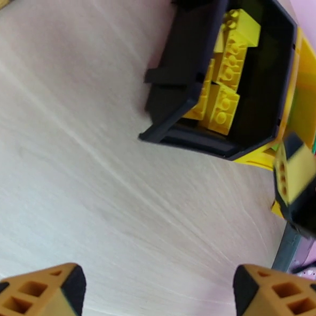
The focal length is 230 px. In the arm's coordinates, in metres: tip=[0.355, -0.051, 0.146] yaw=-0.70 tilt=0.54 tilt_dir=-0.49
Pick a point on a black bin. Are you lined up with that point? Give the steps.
Black bin: pixel (175, 74)
Spot straight below the gripper: (83, 172)
Gap right in the picture: about 0.060 m
Gap up in the picture: about 0.084 m
Picture right, in the arm's axes = (cos(yaw), sin(yaw)) = (cos(-0.70), sin(-0.70)) = (0.765, -0.644)
Picture up, in the arm's axes = (-sin(yaw), cos(yaw)) = (0.644, 0.765)
Move = gap right * picture right + gap up * picture up = 0.060 * (0.765, -0.644) + 0.084 * (0.644, 0.765) = (0.100, 0.026) m
Goal = tip + move = (0.355, -0.051) + (0.100, 0.026) = (0.455, -0.025) m
Distance to move = sqrt(0.100^2 + 0.026^2) = 0.103 m
Lined up (within 0.02 m)? 0.103 >= 0.02, so no
